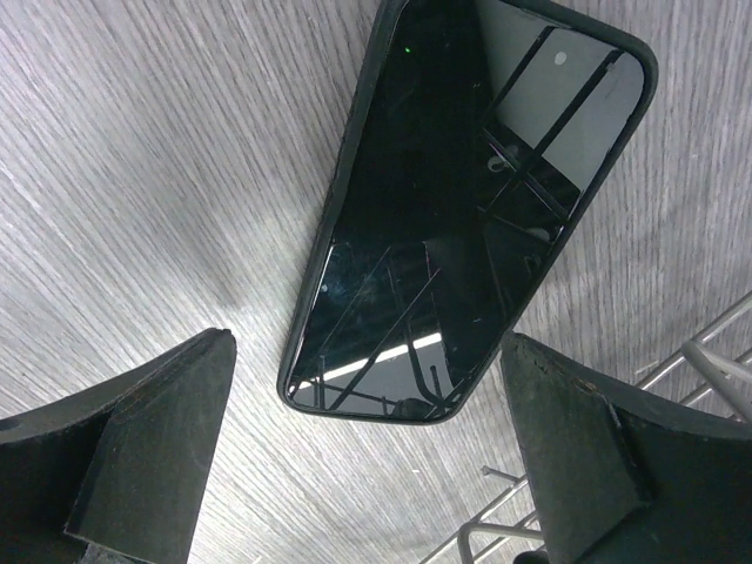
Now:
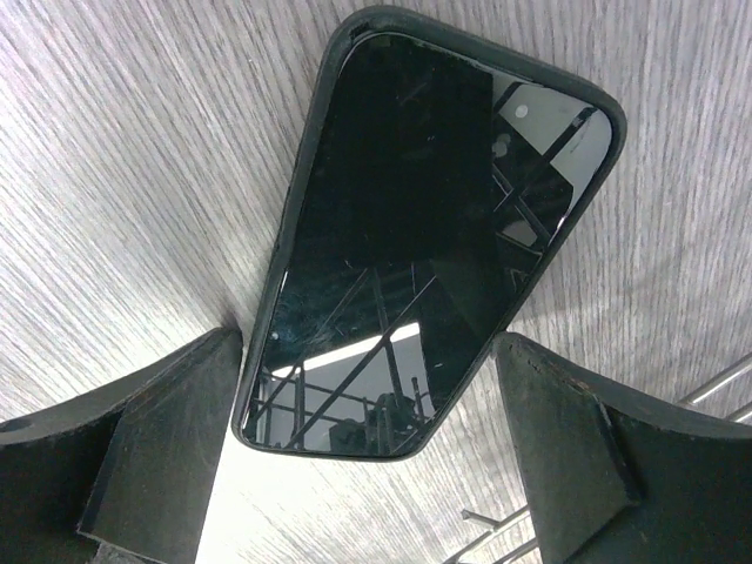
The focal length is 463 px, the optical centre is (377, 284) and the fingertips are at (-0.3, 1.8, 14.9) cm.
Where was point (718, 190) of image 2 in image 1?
[742, 141]
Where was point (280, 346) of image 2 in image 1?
[328, 298]
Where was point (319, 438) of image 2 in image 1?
[352, 405]
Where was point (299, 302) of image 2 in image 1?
[348, 253]
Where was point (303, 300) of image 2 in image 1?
[352, 251]
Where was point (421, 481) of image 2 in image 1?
[453, 449]
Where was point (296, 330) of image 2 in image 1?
[345, 282]
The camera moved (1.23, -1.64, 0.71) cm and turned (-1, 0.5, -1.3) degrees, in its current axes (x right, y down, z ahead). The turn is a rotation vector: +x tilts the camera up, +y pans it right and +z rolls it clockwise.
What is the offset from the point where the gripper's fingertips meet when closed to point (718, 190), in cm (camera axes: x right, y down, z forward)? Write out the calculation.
Same point in image 1: (742, 141)
Lens distortion: small
Without the rotation = (742, 141) rotated by (1, -0.5, 1.3) degrees = (741, 141)
Disparity in y = 141 − 190 = -49 px
Pixels from centre = 141 − 284 = -143 px
Depth = (focal length × move down − pixels from centre × move ahead) / disparity = (463 × (-1.64) − (-143) × 0.71) / (-49) = (-759.32 − (-101.53)) / (-49) = -657.79 / (-49) = 13.4 cm
Right of the camera ≈ 10.0 cm
Down from the camera ≈ -2.8 cm
From the fingertips = (right, down, depth) − fingertips = (10.0, -2.8, 13.4) − (-0.3, 1.8, 14.9) = (10.3, -4.6, -1.5) cm
Between the fingers? no
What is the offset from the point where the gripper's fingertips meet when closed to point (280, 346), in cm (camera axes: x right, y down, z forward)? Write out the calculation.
Same point in image 1: (328, 298)
Lens distortion: small
Without the rotation = (328, 298) rotated by (1, -0.5, 1.3) degrees = (324, 289)
Disparity in y = 289 − 346 = -57 px
Pixels from centre = 289 − 284 = 5 px
Depth = (focal length × move down − pixels from centre × move ahead) / disparity = (463 × (-1.64) − 5 × 0.71) / (-57) = (-759.32 − 3.55) / (-57) = -762.87 / (-57) = 13.4 cm
Right of the camera = (x − centre x) × depth / focal length = (280 − 377) × 13.4 / 463 = -2.8 cm
Down from the camera = (y − centre y) × depth / focal length = (346 − 284) × 13.4 / 463 = 1.8 cm
From the fingertips = (right, down, depth) − fingertips = (-2.8, 1.8, 13.4) − (-0.3, 1.8, 14.9) = (-2.5, 0.0, -1.5) cm
Between the fingers? maybe
